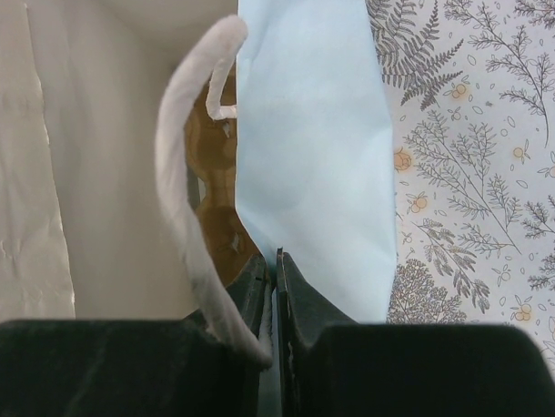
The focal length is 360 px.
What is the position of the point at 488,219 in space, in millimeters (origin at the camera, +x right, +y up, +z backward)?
(197, -11, -334)

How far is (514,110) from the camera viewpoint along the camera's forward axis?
32.6 cm

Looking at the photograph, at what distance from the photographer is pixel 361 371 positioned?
34mm

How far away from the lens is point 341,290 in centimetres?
15.8

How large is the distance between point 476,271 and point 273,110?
0.28m

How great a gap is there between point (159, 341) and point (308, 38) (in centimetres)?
16.6

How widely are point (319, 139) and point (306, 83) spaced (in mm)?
28

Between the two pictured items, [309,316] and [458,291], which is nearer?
[309,316]

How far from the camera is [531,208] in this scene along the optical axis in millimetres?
330

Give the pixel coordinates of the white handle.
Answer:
(172, 174)

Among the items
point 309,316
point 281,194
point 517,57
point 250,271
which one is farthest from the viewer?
point 517,57

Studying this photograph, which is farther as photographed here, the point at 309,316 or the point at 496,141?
the point at 496,141

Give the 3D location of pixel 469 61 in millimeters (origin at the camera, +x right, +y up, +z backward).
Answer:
(175, 134, -326)

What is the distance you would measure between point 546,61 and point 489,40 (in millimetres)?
53

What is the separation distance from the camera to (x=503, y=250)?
1.100ft

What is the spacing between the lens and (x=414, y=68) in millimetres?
331

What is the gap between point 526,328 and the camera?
33.8 centimetres

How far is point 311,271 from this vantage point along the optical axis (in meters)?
0.15
